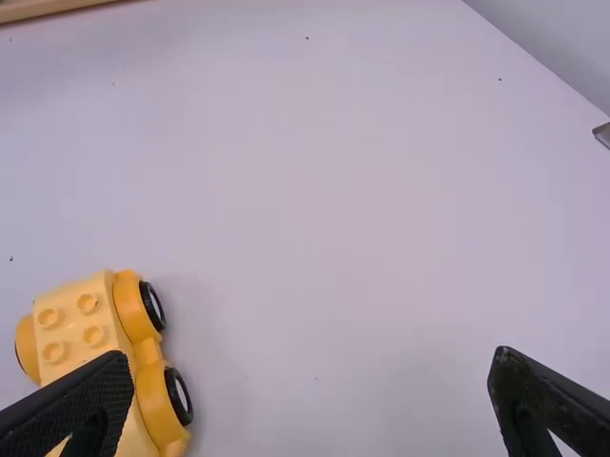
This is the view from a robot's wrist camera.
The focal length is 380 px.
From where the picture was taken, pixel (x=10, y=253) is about 8.6 in away.
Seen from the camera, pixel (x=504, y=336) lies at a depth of 8.1 in.
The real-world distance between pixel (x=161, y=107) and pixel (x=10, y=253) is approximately 5.6 in.
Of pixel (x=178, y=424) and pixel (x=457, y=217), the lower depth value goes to pixel (x=178, y=424).
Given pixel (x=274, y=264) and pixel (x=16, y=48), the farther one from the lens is pixel (x=16, y=48).
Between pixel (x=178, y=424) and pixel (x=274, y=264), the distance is 3.8 in.
